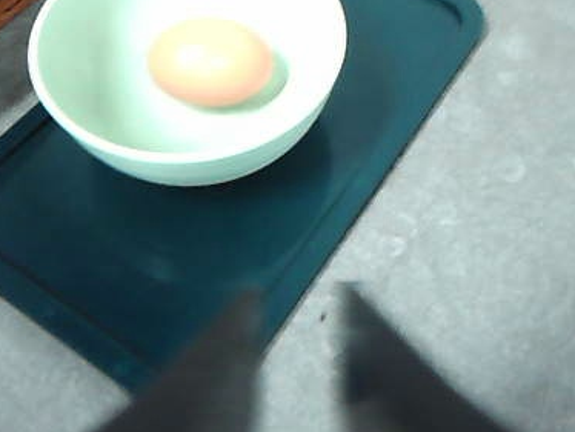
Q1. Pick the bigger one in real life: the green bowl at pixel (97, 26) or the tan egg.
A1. green bowl

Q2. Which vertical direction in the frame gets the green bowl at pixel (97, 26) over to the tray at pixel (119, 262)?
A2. down

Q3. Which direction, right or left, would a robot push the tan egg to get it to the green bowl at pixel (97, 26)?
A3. left

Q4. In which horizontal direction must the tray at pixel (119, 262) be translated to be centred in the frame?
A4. right

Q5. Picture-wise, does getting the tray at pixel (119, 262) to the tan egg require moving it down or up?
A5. up

